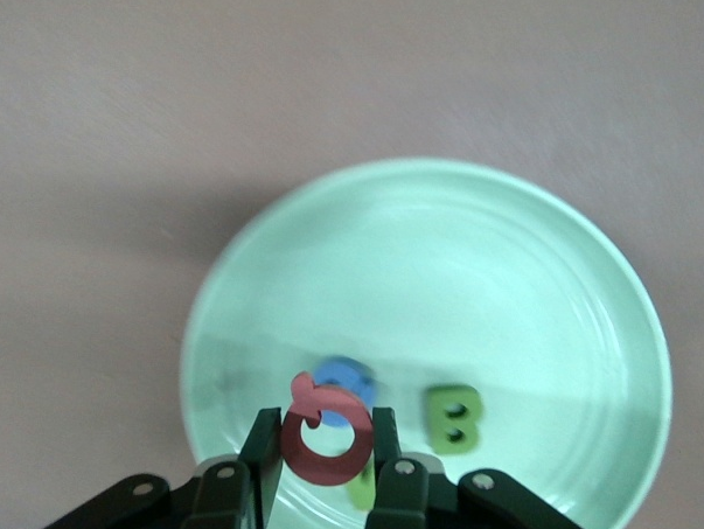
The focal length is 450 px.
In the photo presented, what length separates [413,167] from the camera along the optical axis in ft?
0.57

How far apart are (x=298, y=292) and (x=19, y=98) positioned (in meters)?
0.16

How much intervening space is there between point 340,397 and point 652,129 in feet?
0.53

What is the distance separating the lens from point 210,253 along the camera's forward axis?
209 mm

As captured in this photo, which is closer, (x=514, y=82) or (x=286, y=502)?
(x=514, y=82)

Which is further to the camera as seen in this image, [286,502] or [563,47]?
[286,502]

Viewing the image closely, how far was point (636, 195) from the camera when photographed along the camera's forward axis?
184 mm

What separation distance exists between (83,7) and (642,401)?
0.29m

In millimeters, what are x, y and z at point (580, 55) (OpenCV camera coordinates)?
(91, -83, 178)

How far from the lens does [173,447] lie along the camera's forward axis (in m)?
0.23

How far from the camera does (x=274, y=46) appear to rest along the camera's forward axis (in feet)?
0.63

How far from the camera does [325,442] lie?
210 mm

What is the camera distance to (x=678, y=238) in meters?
0.18

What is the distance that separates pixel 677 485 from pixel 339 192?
20.2cm

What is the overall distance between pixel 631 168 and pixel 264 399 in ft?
0.62

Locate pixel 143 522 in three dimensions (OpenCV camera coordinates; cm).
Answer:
(-4.7, 5.9, 10.1)

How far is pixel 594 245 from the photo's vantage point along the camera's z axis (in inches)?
6.72

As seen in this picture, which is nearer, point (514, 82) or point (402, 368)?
point (514, 82)

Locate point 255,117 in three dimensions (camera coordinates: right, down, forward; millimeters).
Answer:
(-42, -64, 196)

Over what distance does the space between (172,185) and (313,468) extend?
13.7cm

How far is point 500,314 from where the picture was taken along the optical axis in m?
0.20
